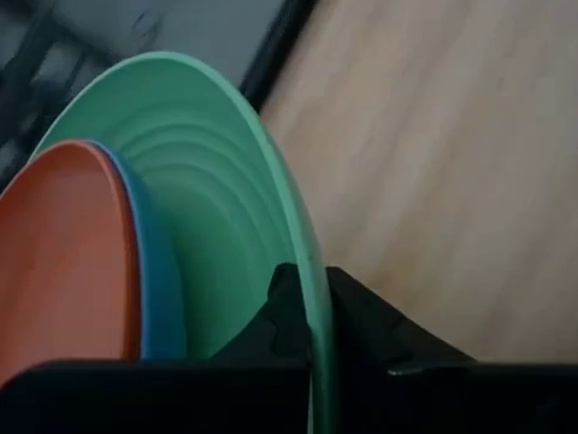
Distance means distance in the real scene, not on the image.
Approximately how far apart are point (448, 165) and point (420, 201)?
1.01 inches

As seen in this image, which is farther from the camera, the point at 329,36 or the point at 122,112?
the point at 329,36

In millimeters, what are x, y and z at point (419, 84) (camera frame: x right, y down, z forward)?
(84, -84, 250)

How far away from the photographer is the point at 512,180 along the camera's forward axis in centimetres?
20.0

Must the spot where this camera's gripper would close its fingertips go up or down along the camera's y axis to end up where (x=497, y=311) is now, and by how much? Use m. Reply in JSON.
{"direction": "down", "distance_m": 0.025}

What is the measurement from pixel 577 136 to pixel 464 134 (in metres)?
0.053

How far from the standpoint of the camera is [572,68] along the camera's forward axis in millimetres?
200

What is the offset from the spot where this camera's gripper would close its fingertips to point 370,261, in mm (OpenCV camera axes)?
(39, 6, 123)

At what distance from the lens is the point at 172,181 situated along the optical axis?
170 millimetres

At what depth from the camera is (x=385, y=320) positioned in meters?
0.073

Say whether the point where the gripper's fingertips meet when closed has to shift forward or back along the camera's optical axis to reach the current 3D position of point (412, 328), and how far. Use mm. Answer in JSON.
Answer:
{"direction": "back", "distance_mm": 40}

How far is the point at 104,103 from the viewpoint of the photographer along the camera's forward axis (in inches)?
6.98

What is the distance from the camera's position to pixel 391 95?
10.21 inches

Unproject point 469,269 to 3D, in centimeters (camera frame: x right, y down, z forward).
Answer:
(9.3, 2.7, 20.0)

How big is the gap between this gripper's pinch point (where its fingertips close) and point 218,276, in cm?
5.6

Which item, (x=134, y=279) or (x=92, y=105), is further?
(x=92, y=105)

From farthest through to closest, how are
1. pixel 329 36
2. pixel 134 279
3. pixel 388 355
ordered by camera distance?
pixel 329 36
pixel 134 279
pixel 388 355

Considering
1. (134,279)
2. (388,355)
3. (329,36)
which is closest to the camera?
(388,355)

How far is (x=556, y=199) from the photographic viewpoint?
0.612ft

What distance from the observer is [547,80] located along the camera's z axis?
8.09 inches

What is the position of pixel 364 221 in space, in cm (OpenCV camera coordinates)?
(4.7, 0.3, 24.3)

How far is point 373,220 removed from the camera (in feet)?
0.784

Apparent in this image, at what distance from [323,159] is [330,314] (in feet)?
0.672

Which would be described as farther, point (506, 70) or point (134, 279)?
point (506, 70)

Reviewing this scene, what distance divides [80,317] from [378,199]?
172mm

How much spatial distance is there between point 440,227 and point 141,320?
164 millimetres

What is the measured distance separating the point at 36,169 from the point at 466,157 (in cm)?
22.0
